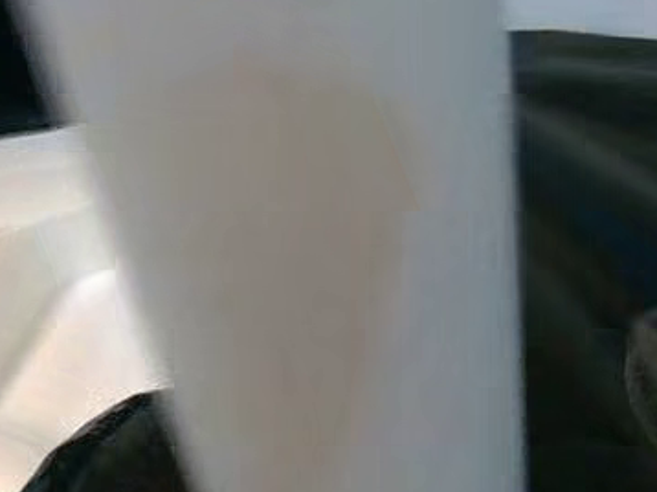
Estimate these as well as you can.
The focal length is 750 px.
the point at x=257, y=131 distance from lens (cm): 6.0
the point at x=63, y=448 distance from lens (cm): 7.6
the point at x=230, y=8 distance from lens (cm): 5.7
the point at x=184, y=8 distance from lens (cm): 5.7
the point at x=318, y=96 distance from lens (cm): 5.9
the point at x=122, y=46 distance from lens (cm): 5.9
